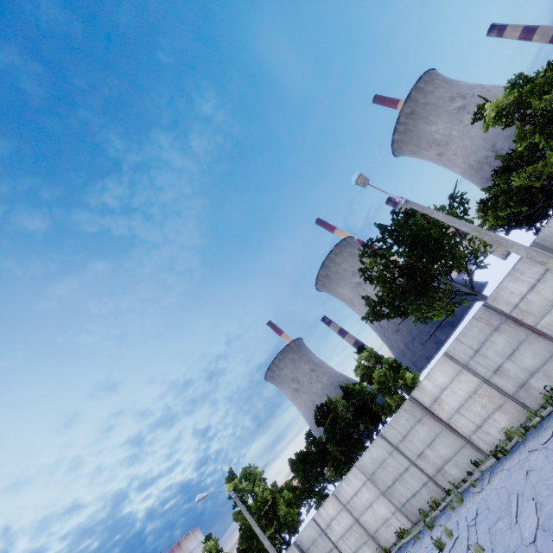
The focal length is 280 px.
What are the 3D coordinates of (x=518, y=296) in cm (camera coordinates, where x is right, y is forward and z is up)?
(989, 1132, -83)

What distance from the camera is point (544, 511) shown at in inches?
298

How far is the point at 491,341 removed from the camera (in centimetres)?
1198

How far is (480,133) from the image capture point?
230 ft

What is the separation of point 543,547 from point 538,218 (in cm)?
1552

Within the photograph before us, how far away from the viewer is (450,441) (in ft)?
43.0

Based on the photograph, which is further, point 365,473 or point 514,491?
point 365,473

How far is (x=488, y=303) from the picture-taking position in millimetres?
11906

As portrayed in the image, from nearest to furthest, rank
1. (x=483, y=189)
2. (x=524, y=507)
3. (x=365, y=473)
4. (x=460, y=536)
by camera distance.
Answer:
1. (x=524, y=507)
2. (x=460, y=536)
3. (x=365, y=473)
4. (x=483, y=189)

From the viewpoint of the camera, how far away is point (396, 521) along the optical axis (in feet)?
49.2

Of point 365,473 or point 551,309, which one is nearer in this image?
point 551,309

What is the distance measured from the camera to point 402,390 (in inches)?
771

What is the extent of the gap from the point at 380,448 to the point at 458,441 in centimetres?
393

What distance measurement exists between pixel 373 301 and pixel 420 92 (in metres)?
86.8

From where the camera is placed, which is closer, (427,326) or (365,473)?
(365,473)

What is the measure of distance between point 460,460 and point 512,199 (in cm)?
1348

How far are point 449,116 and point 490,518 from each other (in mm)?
91938

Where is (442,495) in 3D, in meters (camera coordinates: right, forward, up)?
(8.13, 13.52, -10.71)

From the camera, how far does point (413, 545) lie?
42.9 ft

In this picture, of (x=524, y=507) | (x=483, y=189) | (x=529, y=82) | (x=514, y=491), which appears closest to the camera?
(x=524, y=507)

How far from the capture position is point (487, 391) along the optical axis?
479 inches

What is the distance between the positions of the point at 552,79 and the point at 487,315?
9936mm

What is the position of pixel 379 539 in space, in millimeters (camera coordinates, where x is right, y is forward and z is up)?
(5832, 15617, -14861)
